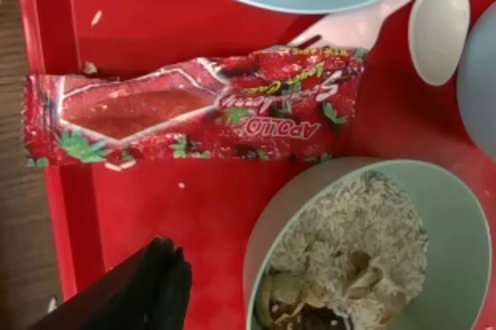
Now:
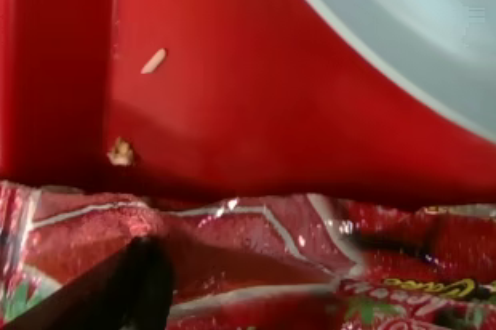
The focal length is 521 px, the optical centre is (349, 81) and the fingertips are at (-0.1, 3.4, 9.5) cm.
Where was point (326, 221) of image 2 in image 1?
[208, 67]
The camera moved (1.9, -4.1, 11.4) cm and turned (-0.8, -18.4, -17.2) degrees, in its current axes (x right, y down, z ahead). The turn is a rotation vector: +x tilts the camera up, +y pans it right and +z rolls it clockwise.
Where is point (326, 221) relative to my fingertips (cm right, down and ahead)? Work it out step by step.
Match in image 1: (208, 67)
Lens distortion: small
Corrected for the turn = (208, 67) rotated by (0.8, 18.4, 17.2) degrees = (387, 45)
Parallax in y = 45 − 221 = -176 px
Pixels from centre = 45 − 81 = -36 px
Depth = (focal length × move down − pixels from centre × move ahead) / parallax = (521 × (-4.1) − (-36) × 11.4) / (-176) = (-2136.1 − (-410.4)) / (-176) = -1725.7 / (-176) = 9.8 cm
Right of the camera = (x − centre x) × depth / focal length = (326 − 349) × 9.8 / 521 = -0.4 cm
Down from the camera = (y − centre y) × depth / focal length = (221 − 81) × 9.8 / 521 = 2.6 cm
From the fingertips = (right, down, depth) − fingertips = (-0.4, 2.6, 9.8) − (-0.1, 3.4, 9.5) = (-0.3, -0.8, 0.3) cm
Between the fingers? maybe
